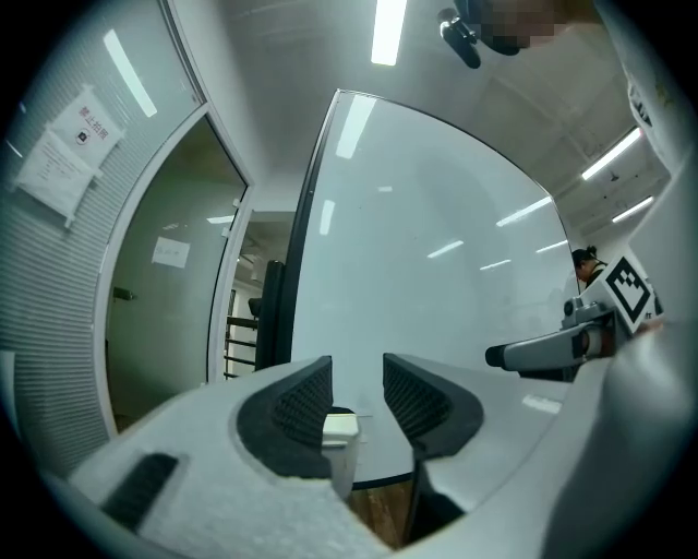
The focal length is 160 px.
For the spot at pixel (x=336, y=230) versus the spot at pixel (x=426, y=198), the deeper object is the spot at pixel (x=426, y=198).
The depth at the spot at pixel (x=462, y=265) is 24 centimetres.
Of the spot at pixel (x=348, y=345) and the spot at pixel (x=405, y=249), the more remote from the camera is the spot at pixel (x=405, y=249).
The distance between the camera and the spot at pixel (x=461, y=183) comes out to 30 centimetres.
